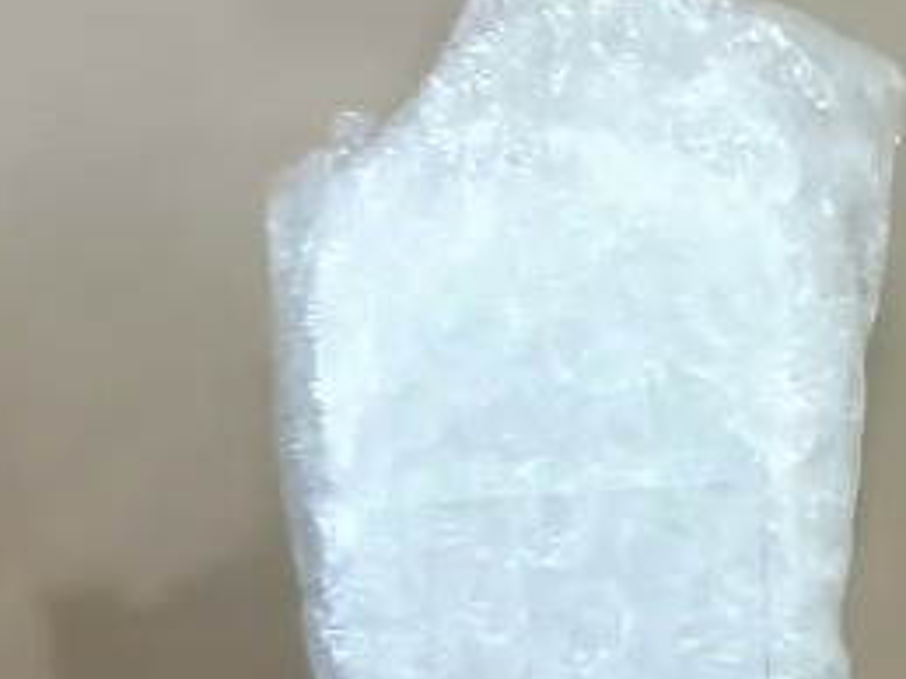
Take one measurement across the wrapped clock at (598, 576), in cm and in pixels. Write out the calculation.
Physical size ≈ 5.5 cm
Edges: (299, 561), (844, 589)
Size in the image = √((844 − 299)² + (589 − 561)²) = 546 px
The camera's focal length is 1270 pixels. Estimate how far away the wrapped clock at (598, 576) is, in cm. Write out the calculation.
Depth = focal length × physical size / size in the image = 1270 × 5.5 / 546 = 12.8 cm
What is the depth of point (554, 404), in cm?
11.8
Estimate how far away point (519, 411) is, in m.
0.12
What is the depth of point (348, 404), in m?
0.12
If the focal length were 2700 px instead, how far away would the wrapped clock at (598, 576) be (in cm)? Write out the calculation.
Depth = focal length × physical size / size in the image = 2700 × 5.5 / 546 = 27.2 cm
